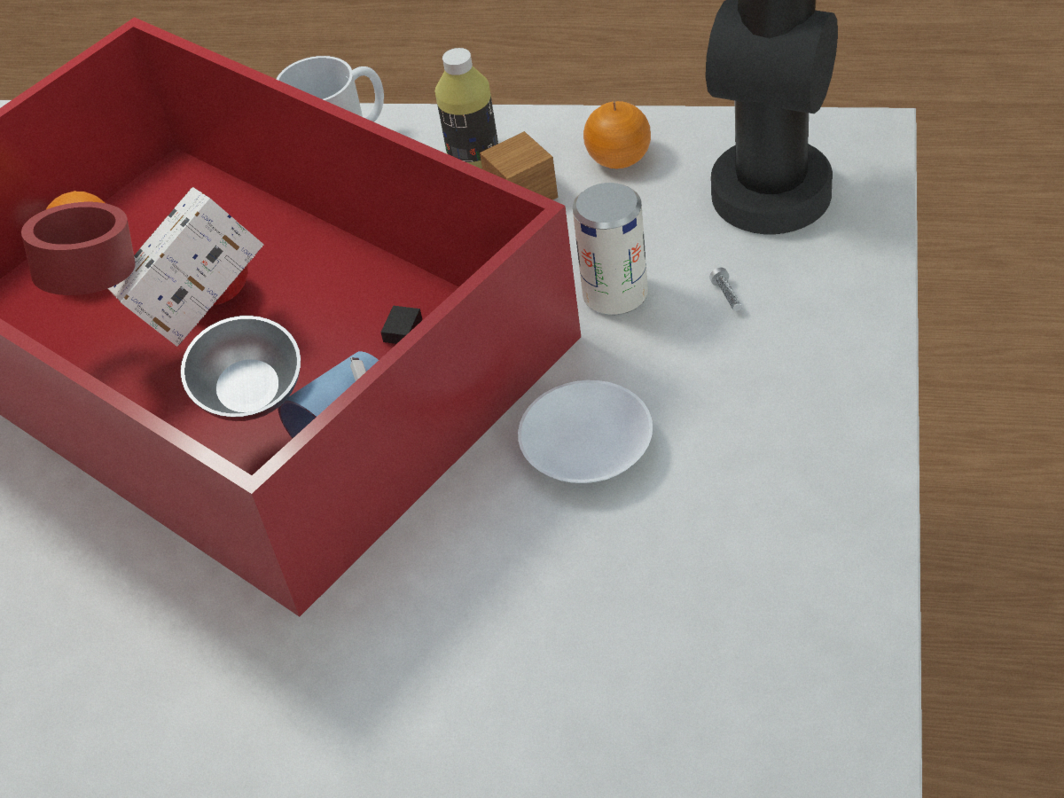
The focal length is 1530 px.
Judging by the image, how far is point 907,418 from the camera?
1396mm

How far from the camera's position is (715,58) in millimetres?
1464

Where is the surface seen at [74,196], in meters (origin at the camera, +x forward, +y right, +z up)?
(1.597, -0.476, 0.211)

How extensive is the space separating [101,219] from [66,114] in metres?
0.22

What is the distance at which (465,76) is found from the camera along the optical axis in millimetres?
1628

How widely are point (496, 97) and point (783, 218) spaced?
60.81 inches

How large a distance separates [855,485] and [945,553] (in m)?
0.89

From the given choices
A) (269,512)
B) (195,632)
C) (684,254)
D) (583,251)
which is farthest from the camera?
(684,254)

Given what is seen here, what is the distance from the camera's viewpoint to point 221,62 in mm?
1601

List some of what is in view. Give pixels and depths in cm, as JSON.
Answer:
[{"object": "cube", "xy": [522, 164], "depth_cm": 161.3}, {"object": "bowl", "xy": [241, 368], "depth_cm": 142.1}]

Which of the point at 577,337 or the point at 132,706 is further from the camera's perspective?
the point at 577,337

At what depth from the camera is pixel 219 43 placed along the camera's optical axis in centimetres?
324.9

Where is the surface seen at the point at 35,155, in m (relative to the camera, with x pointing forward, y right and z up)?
(1.633, -0.529, 0.259)

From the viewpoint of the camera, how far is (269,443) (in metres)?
1.46

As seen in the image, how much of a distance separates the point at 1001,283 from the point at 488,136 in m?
1.18

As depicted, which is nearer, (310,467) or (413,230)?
(310,467)

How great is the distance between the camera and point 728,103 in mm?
2922

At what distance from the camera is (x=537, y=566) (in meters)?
1.33
